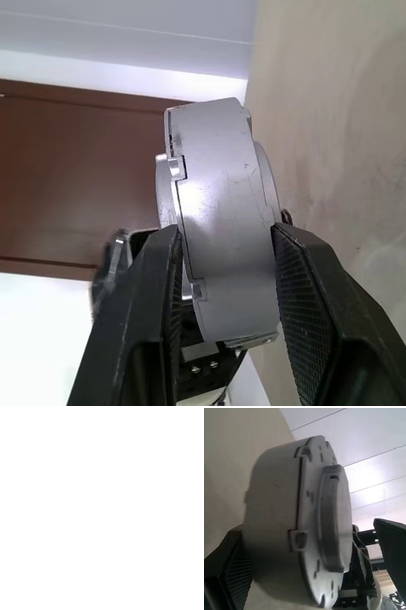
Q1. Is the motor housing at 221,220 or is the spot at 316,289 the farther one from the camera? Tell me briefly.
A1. The motor housing at 221,220 sits farther back.

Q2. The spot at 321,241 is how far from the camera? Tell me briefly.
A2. 80 mm.

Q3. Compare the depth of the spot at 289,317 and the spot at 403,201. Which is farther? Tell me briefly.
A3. The spot at 403,201 is farther.

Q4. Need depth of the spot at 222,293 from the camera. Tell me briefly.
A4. Its depth is about 100 mm.

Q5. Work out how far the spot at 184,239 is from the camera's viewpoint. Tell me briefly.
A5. Roughly 97 mm from the viewpoint.

